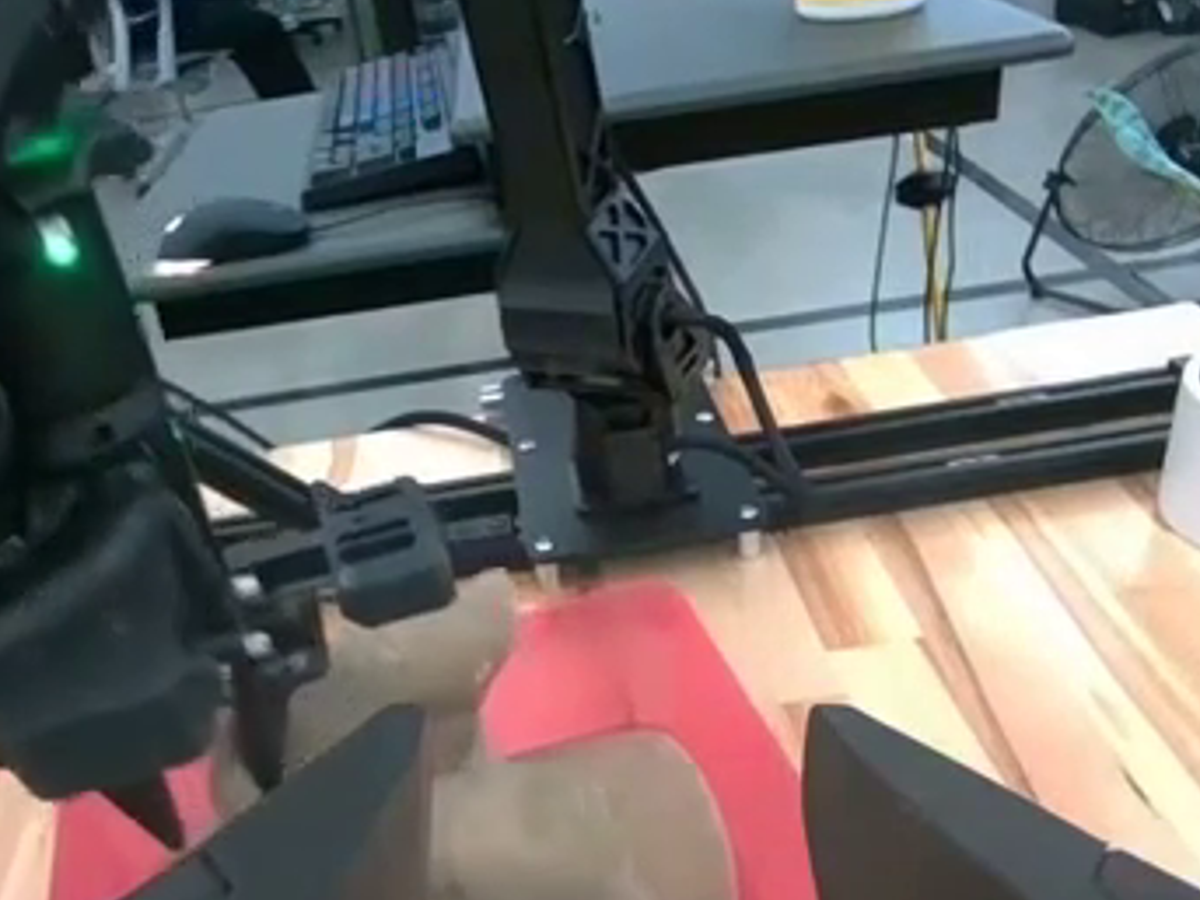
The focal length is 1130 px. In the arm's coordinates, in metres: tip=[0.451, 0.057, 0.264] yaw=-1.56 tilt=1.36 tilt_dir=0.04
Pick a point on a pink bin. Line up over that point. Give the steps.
Pink bin: pixel (613, 681)
Going straight down, the gripper lands: below the picture
Gap right in the picture: about -0.004 m
Gap up in the picture: about 0.308 m
Picture right, in the arm's axes = (cos(yaw), sin(yaw)) = (cos(-1.56), sin(-1.56)) = (0.011, -1.000)
Picture up, in the arm's axes = (-sin(yaw), cos(yaw)) = (1.000, 0.011)
Move = gap right * picture right + gap up * picture up = -0.004 * (0.011, -1.000) + 0.308 * (1.000, 0.011) = (0.308, 0.007) m
Target = tip + move = (0.451, 0.057) + (0.308, 0.007) = (0.759, 0.064) m
Length of the move = sqrt(0.308^2 + 0.007^2) = 0.308 m
Lined up before moving (within 0.02 m)? 0.308 >= 0.02, so no
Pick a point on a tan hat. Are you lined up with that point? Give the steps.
Tan hat: pixel (565, 842)
Going straight down, the gripper lands: below the picture
Gap right in the picture: about -0.021 m
Gap up in the picture: about 0.151 m
Picture right, in the arm's axes = (cos(yaw), sin(yaw)) = (cos(-1.56), sin(-1.56)) = (0.011, -1.000)
Picture up, in the arm's axes = (-sin(yaw), cos(yaw)) = (1.000, 0.011)
Move = gap right * picture right + gap up * picture up = -0.021 * (0.011, -1.000) + 0.151 * (1.000, 0.011) = (0.151, 0.023) m
Target = tip + move = (0.451, 0.057) + (0.151, 0.023) = (0.602, 0.080) m
Length of the move = sqrt(0.151^2 + 0.023^2) = 0.153 m
Lined up (within 0.02 m)? 0.153 >= 0.02, so no
